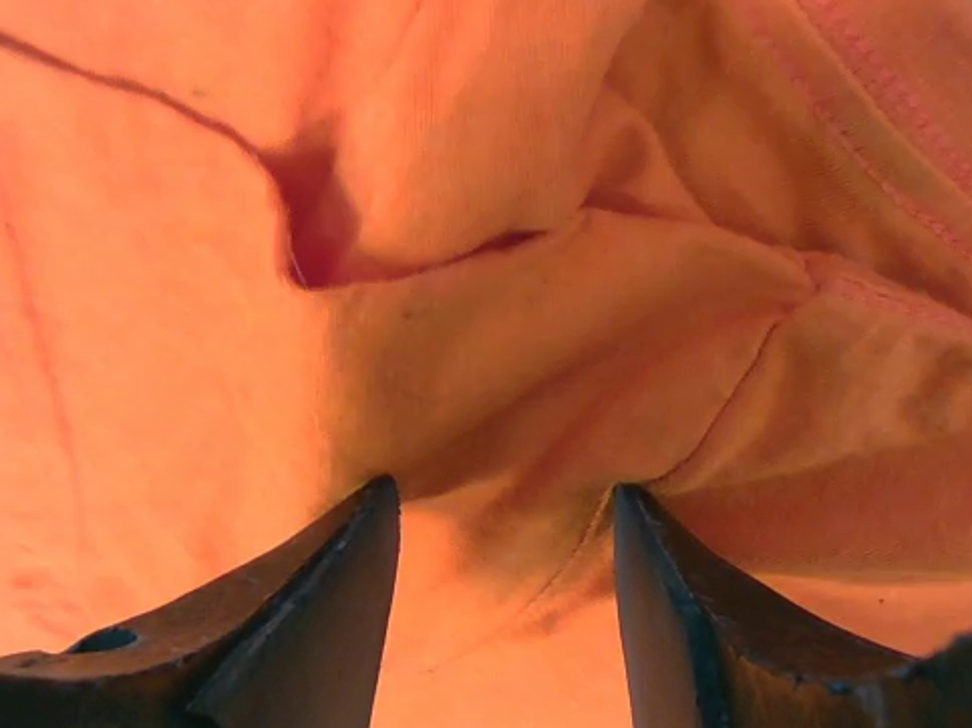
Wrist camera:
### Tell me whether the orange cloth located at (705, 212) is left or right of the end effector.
right

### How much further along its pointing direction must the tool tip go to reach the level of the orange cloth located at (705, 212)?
about 1.6 cm

